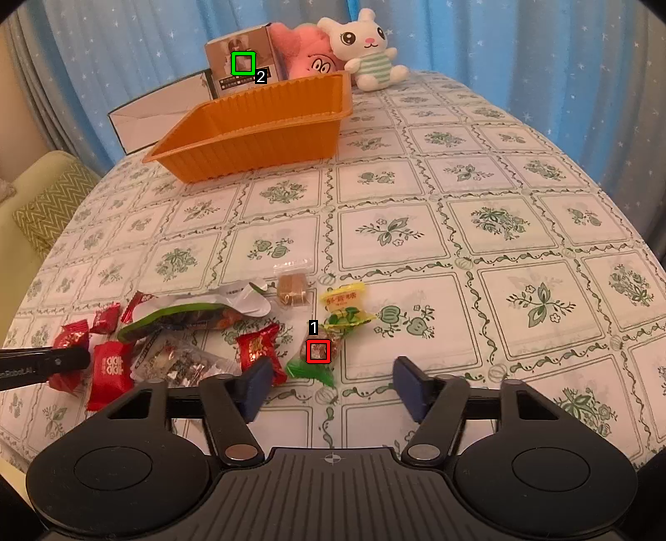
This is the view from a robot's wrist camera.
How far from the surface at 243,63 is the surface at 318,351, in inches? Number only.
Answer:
24.0
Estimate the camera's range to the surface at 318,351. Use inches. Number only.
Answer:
7.0
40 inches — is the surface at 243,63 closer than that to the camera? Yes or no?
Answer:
Yes.
